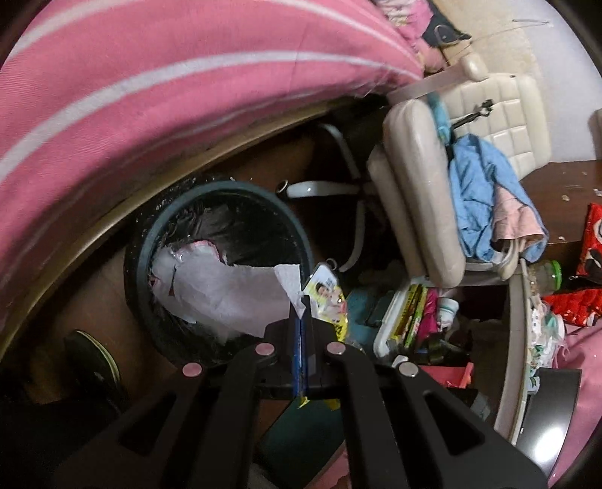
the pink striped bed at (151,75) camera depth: 8.9 cm
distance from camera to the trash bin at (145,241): 20.4 cm
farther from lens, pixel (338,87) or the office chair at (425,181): the office chair at (425,181)
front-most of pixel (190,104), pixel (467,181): pixel (190,104)
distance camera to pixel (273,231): 38.7 cm
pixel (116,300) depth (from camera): 38.5 cm
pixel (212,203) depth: 30.0 cm
